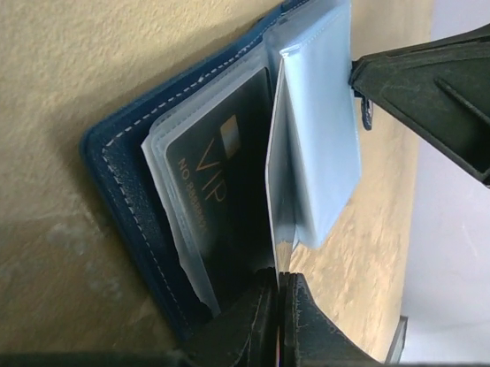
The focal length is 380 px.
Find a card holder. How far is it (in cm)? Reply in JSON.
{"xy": [250, 117], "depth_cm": 12.2}
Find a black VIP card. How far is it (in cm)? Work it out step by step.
Position in the image: (217, 154)
Opposite edges: (218, 104), (219, 304)
Apparent size = √((219 − 218)² + (304 − 104)²) = 200 px
Actual size ≈ 6.3 cm
Distance = focal length × actual size / apparent size = 380 × 6.3 / 200 = 12.0 cm
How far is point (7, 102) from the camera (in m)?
0.07
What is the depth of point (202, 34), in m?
0.11
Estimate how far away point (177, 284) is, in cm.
11.0
